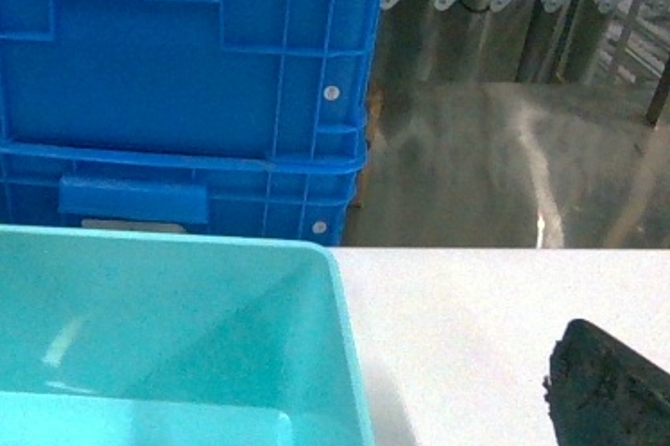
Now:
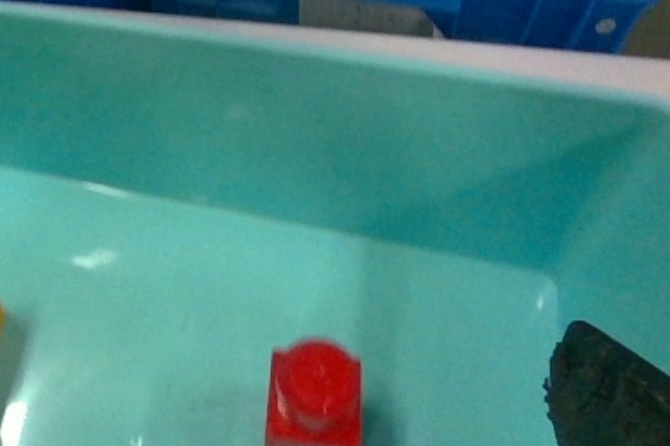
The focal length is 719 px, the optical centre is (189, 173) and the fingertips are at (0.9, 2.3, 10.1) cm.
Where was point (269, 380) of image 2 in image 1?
out of view
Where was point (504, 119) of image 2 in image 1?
[211, 272]
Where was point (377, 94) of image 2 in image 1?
[119, 258]
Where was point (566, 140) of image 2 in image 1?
[258, 285]
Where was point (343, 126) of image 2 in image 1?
[98, 292]
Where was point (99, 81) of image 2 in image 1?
out of view
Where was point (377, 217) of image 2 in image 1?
[139, 377]
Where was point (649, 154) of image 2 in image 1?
[312, 287]
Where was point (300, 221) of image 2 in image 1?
[77, 391]
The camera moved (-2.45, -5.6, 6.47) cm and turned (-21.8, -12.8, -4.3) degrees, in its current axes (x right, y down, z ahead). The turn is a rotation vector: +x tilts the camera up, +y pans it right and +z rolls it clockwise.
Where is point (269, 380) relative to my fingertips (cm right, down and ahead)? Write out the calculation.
In image 1: out of view, so can't triangulate
Depth ≈ 24.3 cm
Right of the camera = (x - centre x) × depth / focal length = (269 - 189) × 24.3 / 719 = 2.7 cm
Down from the camera = (y - centre y) × depth / focal length = (380 - 173) × 24.3 / 719 = 7.0 cm
Offset = (right, down, depth) - fingertips = (2.7, 7.0, 24.3) - (0.9, 2.3, 10.1) = (1.8, 4.7, 14.2) cm
Between the fingers? no
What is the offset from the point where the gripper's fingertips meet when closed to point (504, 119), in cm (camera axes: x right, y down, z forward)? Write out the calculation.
In image 1: (211, 272)
Lens distortion: small
Without the rotation = (211, 272) rotated by (21.8, 12.8, 4.3) degrees = (382, 0)
Disparity in x = 382 - 504 = -122 px
Pixels from centre = 382 - 189 = 193 px
Depth = (focal length × move right - pixels from centre × move ahead) / disparity = (719 × (-2.45) - 193 × 6.47) / (-122) = (-1761.55 - 1248.71) / (-122) = -3010.26 / (-122) = 24.7 cm
Right of the camera = (x - centre x) × depth / focal length = (504 - 189) × 24.7 / 719 = 10.8 cm
Down from the camera = (y - centre y) × depth / focal length = (119 - 173) × 24.7 / 719 = -1.9 cm
Offset = (right, down, depth) - fingertips = (10.8, -1.9, 24.7) - (0.9, 2.3, 10.1) = (9.9, -4.2, 14.6) cm
Between the fingers? no
